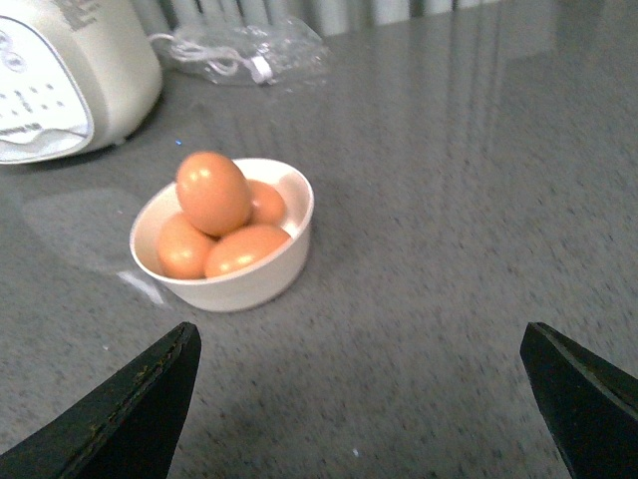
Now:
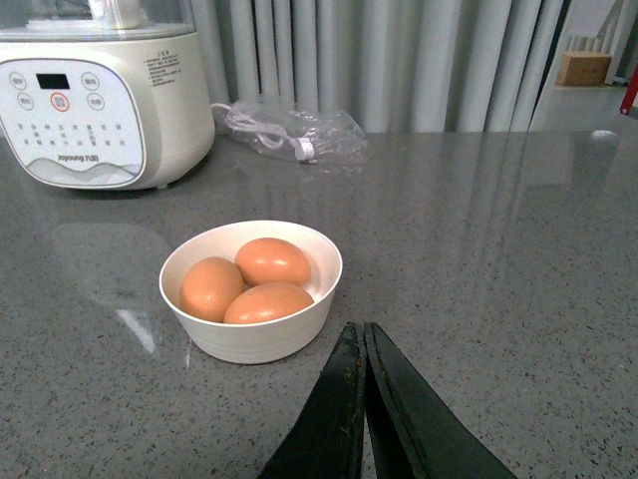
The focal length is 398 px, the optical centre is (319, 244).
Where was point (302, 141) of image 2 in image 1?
[256, 61]
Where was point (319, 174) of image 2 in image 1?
[282, 94]
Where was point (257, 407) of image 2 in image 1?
[253, 350]
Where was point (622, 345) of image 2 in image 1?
[603, 223]
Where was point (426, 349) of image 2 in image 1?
[409, 263]
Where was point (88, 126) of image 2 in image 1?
[16, 92]
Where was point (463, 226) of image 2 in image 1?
[437, 124]
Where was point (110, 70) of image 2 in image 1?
[16, 21]
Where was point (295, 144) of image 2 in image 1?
[250, 65]
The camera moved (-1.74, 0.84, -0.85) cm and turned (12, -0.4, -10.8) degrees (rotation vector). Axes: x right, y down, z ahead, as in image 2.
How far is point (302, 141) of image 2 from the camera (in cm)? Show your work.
Match in image 1: (256, 61)
Lens distortion: small
Corrected for the turn = (256, 61) rotated by (-12, 0.4, 10.8) degrees = (289, 147)
Parallax in x = 289 - 302 = -13 px
Pixels from centre = 289 - 319 = -30 px
Depth = (focal length * move right - pixels from centre * move ahead) / parallax = (398 * (-1.74) - (-30) * (-0.85)) / (-13) = (-692.52 - 25.5) / (-13) = -718.02 / (-13) = 55.2 cm
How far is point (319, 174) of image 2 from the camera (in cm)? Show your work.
Match in image 1: (282, 94)
Lens distortion: small
Corrected for the turn = (282, 94) rotated by (-12, 0.4, 10.8) degrees = (306, 179)
Parallax in x = 306 - 319 = -13 px
Pixels from centre = 306 - 319 = -13 px
Depth = (focal length * move right - pixels from centre * move ahead) / parallax = (398 * (-1.74) - (-13) * (-0.85)) / (-13) = (-692.52 - 11.05) / (-13) = -703.57 / (-13) = 54.1 cm
